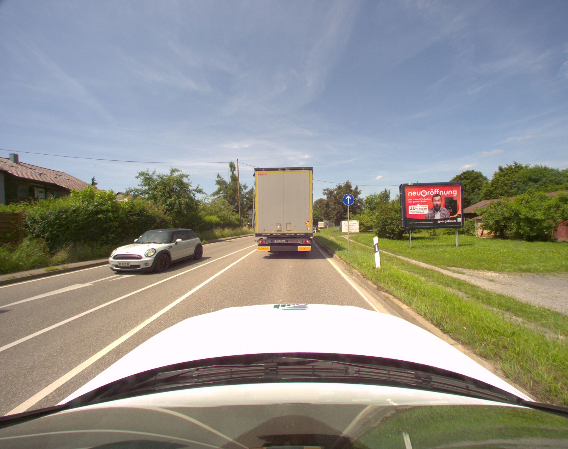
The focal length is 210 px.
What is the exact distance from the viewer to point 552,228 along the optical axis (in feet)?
48.7

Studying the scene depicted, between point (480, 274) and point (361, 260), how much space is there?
4437 mm

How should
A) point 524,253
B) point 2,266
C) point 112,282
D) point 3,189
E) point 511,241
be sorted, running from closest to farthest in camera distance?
point 112,282 < point 2,266 < point 524,253 < point 511,241 < point 3,189

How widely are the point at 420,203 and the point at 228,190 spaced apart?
1334 inches

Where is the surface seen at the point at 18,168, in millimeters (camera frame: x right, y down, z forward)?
(-30975, -6238, 24475)

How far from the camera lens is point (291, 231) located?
30.3 ft

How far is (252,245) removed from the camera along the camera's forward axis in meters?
15.5

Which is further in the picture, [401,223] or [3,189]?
[3,189]

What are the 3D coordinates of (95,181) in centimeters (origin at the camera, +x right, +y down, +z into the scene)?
(-5080, -1095, 5598)

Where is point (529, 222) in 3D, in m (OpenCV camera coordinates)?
(16.04, -0.04, 14.13)

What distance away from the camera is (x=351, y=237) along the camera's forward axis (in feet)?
78.8

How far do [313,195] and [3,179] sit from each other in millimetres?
32764

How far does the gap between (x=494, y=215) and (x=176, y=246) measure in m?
21.4

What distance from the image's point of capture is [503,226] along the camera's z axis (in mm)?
17030

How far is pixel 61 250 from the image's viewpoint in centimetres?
885

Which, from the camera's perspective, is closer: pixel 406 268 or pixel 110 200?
pixel 406 268

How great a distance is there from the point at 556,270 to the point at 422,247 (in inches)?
221

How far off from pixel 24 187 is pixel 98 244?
2273cm

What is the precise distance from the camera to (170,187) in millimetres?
17391

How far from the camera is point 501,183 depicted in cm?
3846

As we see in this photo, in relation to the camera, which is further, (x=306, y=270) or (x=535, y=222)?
(x=535, y=222)

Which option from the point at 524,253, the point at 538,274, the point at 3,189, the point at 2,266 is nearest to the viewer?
the point at 2,266

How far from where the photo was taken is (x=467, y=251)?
37.0 ft
